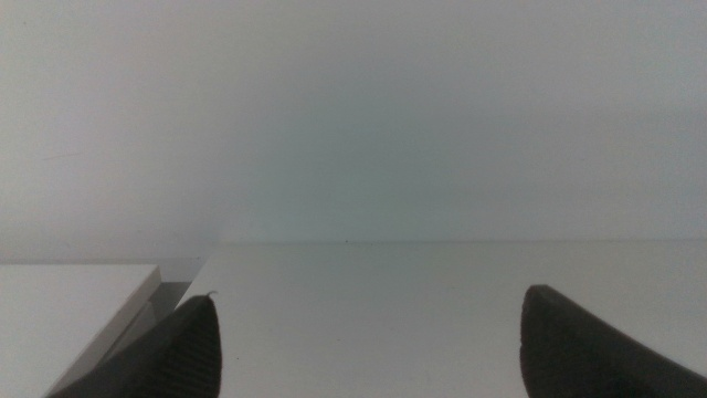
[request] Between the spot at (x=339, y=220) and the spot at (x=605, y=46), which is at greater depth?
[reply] The spot at (x=339, y=220) is further.
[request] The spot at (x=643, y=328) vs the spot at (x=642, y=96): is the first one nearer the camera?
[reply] yes
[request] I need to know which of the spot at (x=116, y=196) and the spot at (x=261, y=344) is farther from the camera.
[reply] The more distant is the spot at (x=116, y=196).
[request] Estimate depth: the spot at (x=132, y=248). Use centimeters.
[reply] 68.7 cm.
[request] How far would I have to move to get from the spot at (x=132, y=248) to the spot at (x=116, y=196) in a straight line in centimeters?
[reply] Just about 7.7 cm.
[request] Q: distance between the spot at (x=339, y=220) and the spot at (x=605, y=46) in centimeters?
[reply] Roughly 37.4 cm in a straight line.
